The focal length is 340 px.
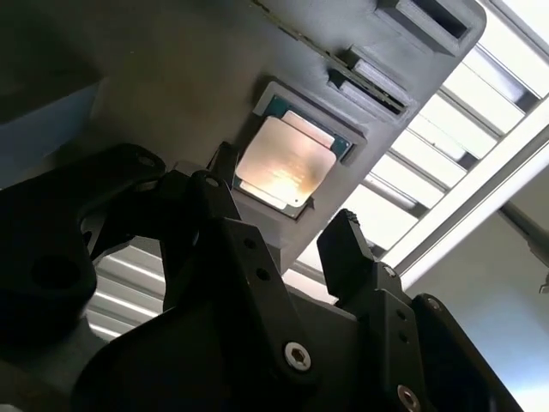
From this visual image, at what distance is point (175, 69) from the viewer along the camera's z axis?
0.533 feet

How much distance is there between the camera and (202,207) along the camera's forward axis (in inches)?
3.86

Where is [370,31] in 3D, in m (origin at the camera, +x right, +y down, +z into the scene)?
(0.044, -0.079, 0.153)

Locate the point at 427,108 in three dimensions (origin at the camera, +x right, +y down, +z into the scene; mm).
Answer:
(82, -52, 179)

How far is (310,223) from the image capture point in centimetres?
21.0

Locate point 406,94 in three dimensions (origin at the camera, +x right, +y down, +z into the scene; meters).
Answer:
(0.057, -0.048, 0.146)

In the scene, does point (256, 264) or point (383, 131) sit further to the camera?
point (383, 131)

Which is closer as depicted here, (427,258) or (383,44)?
(383,44)

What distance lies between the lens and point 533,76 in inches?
6.77

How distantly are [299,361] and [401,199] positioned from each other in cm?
17.0

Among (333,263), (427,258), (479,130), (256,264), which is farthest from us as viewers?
(427,258)

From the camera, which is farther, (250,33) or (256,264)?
(250,33)

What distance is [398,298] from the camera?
11.0cm

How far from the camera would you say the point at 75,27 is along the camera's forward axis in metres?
0.15

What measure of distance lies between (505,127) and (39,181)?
0.708ft

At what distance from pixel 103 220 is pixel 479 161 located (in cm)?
20.0

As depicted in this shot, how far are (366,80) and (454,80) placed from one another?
0.200 feet

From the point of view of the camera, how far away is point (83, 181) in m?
0.08

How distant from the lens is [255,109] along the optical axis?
0.531 feet

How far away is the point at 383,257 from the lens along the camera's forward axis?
235 millimetres

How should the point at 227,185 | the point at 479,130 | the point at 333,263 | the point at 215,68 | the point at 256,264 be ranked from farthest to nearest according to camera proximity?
1. the point at 479,130
2. the point at 215,68
3. the point at 333,263
4. the point at 227,185
5. the point at 256,264

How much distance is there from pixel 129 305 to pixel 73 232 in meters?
0.21

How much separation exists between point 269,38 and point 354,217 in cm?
9.1
